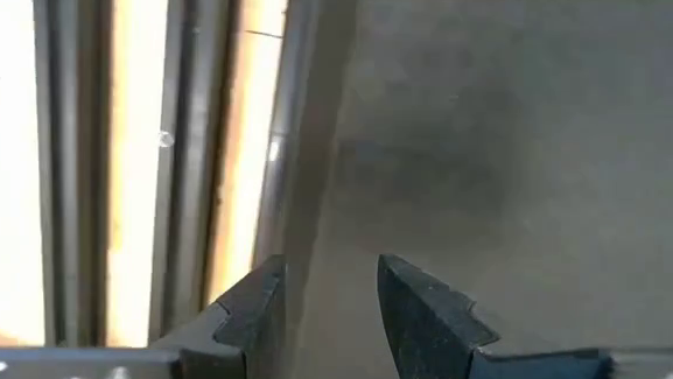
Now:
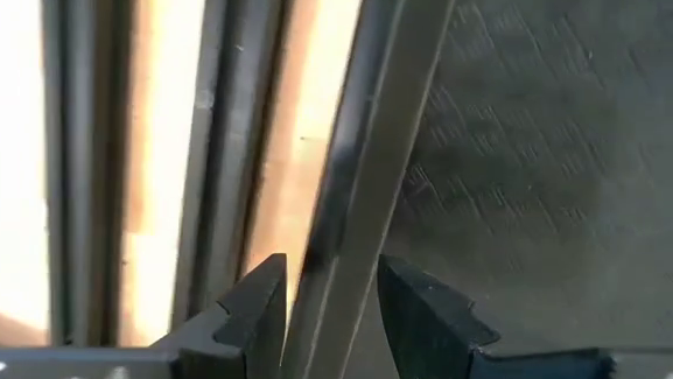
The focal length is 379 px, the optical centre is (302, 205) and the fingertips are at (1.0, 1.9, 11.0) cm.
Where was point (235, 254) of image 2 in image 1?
[199, 269]
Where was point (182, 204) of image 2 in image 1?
[154, 221]
